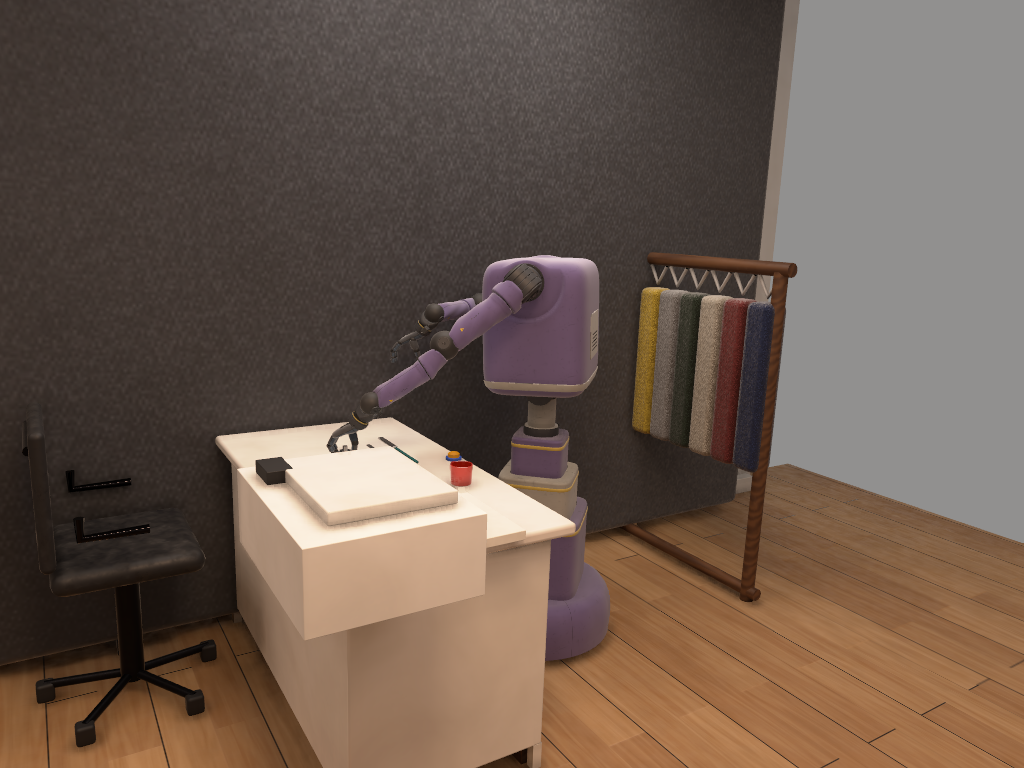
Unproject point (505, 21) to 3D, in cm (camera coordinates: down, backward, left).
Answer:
(-137.5, -292.6, 2.5)

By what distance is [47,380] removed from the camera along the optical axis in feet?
7.74

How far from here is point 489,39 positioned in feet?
9.54

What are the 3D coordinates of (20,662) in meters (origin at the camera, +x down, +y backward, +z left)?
(0.930, -2.576, 1.641)

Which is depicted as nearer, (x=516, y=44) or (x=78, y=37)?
(x=78, y=37)

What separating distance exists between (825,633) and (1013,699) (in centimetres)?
61.5

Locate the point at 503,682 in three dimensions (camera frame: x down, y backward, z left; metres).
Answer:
(0.786, -2.031, 0.022)

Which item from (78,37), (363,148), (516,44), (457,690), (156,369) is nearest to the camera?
(457,690)

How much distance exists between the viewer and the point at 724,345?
3.13 m

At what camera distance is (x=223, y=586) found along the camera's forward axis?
2.77m

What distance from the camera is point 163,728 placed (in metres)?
2.27

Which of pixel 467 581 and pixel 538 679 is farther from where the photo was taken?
pixel 538 679

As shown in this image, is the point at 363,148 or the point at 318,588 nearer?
the point at 318,588

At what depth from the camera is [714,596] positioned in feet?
10.57

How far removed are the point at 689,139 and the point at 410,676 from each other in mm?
2675

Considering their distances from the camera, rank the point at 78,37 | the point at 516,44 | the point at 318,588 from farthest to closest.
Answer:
1. the point at 516,44
2. the point at 78,37
3. the point at 318,588

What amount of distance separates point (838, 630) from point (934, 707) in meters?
0.49

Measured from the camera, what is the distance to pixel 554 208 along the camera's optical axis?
3205 mm

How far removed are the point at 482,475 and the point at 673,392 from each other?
1.34m

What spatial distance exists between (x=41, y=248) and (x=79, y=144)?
0.33m

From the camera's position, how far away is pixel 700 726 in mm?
2377

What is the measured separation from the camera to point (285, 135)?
2586 mm

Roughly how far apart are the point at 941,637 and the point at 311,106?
119.38 inches
